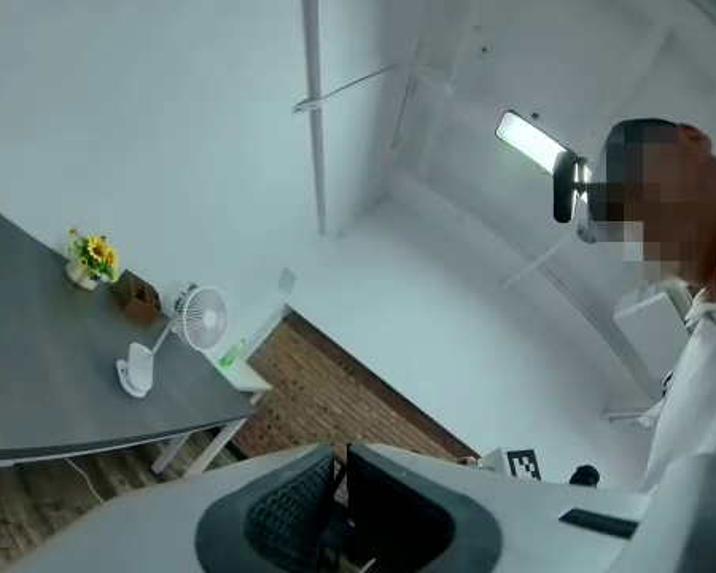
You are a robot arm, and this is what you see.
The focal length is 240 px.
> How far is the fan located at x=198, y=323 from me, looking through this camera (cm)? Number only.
44.3
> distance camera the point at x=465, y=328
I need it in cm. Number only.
213.6
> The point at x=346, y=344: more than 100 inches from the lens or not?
No.
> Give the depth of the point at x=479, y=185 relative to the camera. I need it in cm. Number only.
207.0
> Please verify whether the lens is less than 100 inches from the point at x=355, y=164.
Yes.
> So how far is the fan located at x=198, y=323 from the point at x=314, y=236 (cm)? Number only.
179.3
